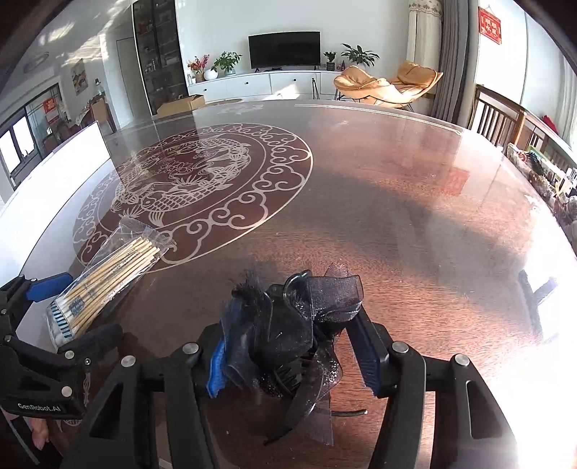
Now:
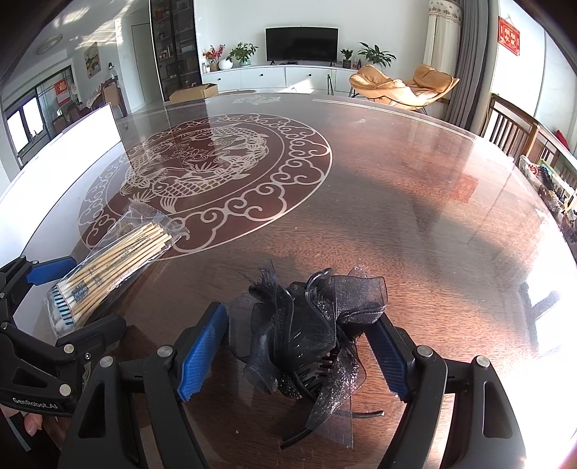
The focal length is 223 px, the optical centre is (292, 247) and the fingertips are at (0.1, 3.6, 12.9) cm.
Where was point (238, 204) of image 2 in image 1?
[221, 214]
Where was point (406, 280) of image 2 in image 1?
[389, 277]
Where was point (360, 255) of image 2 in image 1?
[341, 255]
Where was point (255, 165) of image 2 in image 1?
[238, 174]
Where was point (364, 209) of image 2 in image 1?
[346, 210]
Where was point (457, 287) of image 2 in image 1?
[444, 280]
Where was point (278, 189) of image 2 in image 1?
[260, 197]
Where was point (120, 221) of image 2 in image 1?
[112, 237]
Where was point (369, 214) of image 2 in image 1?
[351, 215]
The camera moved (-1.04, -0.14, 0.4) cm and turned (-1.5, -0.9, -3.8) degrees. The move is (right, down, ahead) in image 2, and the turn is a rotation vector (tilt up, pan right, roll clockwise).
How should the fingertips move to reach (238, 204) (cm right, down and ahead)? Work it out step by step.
Match in image 1: (221, 214)
Lens distortion: too large to triangulate
Depth by eye ≈ 17.9 cm
Right of the camera ≈ -4.5 cm
Down from the camera ≈ -3.6 cm
Offset = (right, down, depth) − fingertips = (-4.5, -3.6, 17.9) − (0.1, 3.6, 12.9) = (-4.6, -7.2, 5.0) cm
If I closed now, would that point be between the fingertips? no
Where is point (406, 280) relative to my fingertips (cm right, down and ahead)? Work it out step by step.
Match in image 1: (389, 277)
Lens distortion: too large to triangulate
Depth by eye ≈ 13.2 cm
Right of the camera ≈ 7.5 cm
Down from the camera ≈ 2.2 cm
Offset = (right, down, depth) − fingertips = (7.5, 2.2, 13.2) − (0.1, 3.6, 12.9) = (7.4, -1.4, 0.3) cm
If I closed now, would that point be between the fingertips? no
